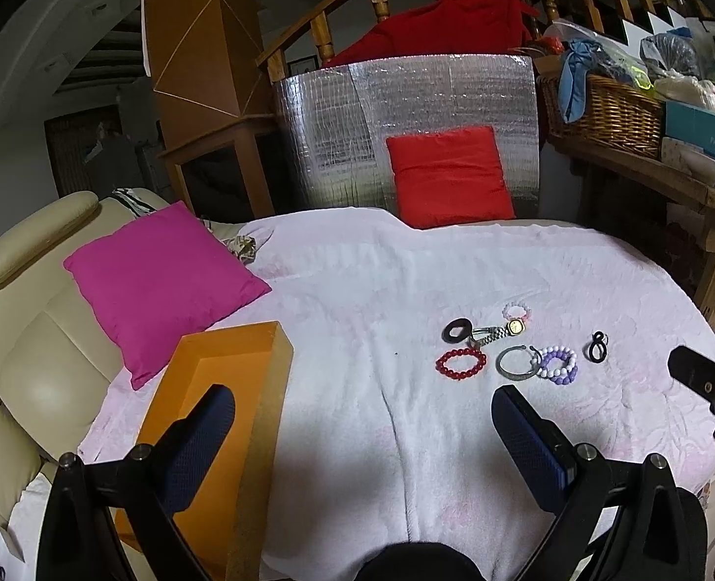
Q1. Can you tell how far point (329,540) is from the camera?
[a] 0.788 metres
[b] 0.230 metres
[c] 0.426 metres
A1. [b]

Q2. How far is point (605,190) from me, looking through this camera?
[a] 0.450 metres
[b] 0.886 metres
A2. [b]

Q3. Camera distance of point (355,421)?
[a] 1.643 metres
[b] 0.756 metres
[c] 3.570 metres
[d] 0.348 metres
A3. [d]

Q4. point (386,208) vs point (320,121), which is further away
[a] point (386,208)
[b] point (320,121)
A4. [a]

Q5. How far is point (165,128) from me, looking through this camera?
[a] 0.451 metres
[b] 0.321 metres
[c] 0.890 metres
[d] 0.633 metres
A5. [c]

